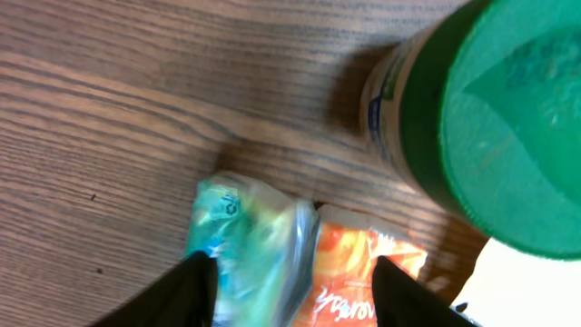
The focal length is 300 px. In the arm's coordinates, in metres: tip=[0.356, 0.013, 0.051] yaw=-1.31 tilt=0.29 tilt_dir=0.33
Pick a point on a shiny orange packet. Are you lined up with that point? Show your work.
Shiny orange packet: pixel (338, 305)
Where the gripper would land: (289, 241)
Gap right in the picture ≈ 0.021 m
Gap up in the picture ≈ -0.031 m
Picture right, in the arm's axes = (cos(yaw), sin(yaw)) = (cos(-1.31), sin(-1.31)) = (0.258, -0.966)
Picture up, in the arm's axes = (-sin(yaw), cos(yaw)) = (0.966, 0.258)
Move = gap right · picture right + gap up · picture up = 0.021 · (0.258, -0.966) + (-0.031) · (0.966, 0.258) = (-0.025, -0.028) m
New position = tip + move = (0.356, 0.013) + (-0.025, -0.028) = (0.331, -0.015) m
Length of the move = √((-0.025)² + (-0.028)²) = 0.038 m
Lined up (within 0.02 m)? 0.038 ≥ 0.02, so no
